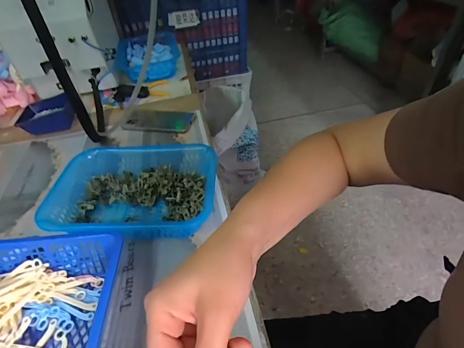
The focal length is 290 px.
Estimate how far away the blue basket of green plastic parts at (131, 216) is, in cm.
47.8
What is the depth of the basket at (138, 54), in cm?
92.8
